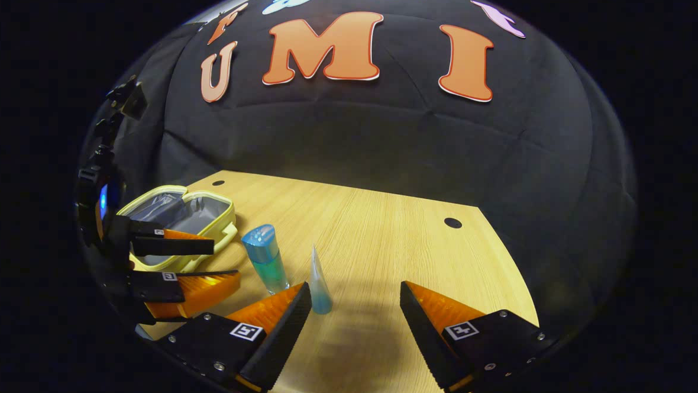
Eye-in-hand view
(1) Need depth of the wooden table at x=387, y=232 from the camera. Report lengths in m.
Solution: about 0.427 m
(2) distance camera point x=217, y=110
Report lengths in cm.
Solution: about 56.5 cm
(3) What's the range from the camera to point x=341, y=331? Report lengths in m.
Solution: about 0.205 m
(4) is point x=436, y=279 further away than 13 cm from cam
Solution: yes
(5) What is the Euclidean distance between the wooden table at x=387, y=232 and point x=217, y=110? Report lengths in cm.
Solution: about 77.9 cm
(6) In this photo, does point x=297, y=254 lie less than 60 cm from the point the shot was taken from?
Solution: yes
